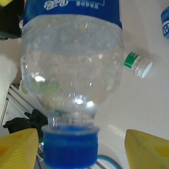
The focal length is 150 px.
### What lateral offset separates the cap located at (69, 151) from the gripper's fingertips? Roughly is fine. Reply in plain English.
I'd say 6 millimeters to the left.

